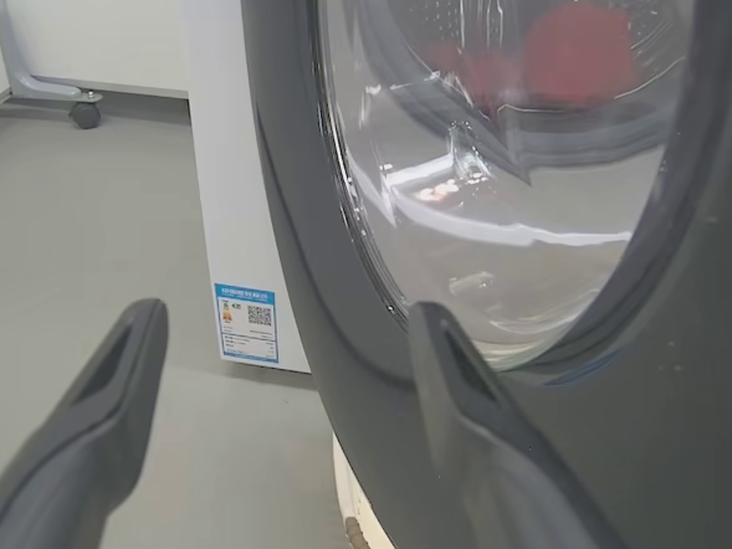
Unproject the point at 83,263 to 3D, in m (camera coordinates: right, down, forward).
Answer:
(-0.396, -0.011, 0.824)

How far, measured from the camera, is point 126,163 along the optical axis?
1048mm

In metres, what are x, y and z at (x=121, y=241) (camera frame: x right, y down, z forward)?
(-0.361, -0.045, 0.871)

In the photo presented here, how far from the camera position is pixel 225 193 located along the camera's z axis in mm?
533

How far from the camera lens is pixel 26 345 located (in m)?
0.70

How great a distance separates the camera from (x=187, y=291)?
79.1 cm

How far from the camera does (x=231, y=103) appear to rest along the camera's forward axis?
0.48 m

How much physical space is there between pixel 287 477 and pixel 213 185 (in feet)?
0.94

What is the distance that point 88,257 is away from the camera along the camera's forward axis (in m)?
0.84

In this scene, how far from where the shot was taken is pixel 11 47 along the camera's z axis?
101.9 centimetres

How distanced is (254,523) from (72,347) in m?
0.32

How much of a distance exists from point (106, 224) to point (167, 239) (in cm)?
11.4

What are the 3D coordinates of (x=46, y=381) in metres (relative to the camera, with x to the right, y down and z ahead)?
(-0.357, 0.124, 0.661)

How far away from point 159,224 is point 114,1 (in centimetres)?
39.5

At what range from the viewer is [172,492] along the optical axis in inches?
22.47

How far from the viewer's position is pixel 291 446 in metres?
0.62
